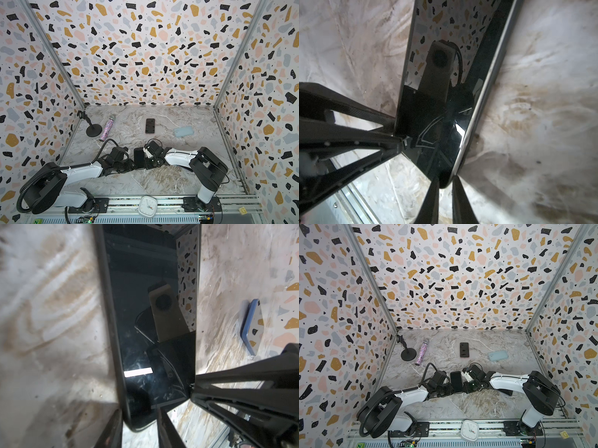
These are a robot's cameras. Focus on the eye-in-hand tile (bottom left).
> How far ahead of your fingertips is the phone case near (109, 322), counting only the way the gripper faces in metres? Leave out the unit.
0.015
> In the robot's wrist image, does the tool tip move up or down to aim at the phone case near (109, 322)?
up
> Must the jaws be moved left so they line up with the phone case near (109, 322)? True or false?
True.
